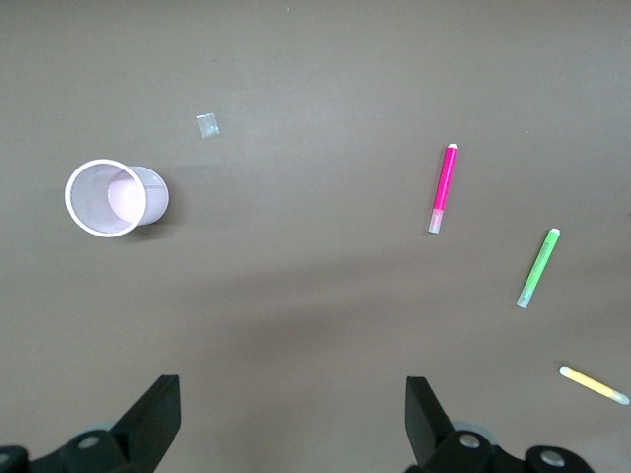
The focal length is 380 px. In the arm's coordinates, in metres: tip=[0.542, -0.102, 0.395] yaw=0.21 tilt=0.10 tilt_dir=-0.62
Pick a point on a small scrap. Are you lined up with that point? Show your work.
Small scrap: at (208, 124)
Going straight down, the gripper lands at: (293, 240)
Gap right in the picture ≈ -0.109 m
Gap up in the picture ≈ 0.161 m
Picture right, in the arm's axes = (cos(yaw), sin(yaw)) = (cos(0.21), sin(0.21)) = (0.978, 0.208)
Picture up, in the arm's axes = (-sin(yaw), cos(yaw)) = (-0.208, 0.978)
Move = gap right · picture right + gap up · picture up = -0.109 · (0.978, 0.208) + 0.161 · (-0.208, 0.978) = (-0.140, 0.135) m
Target = tip + move = (0.542, -0.102) + (-0.140, 0.135) = (0.402, 0.033) m
Distance to move = √((-0.140)² + 0.135²) = 0.194 m
Lined up (within 0.02 m)? 0.194 ≥ 0.02, so no
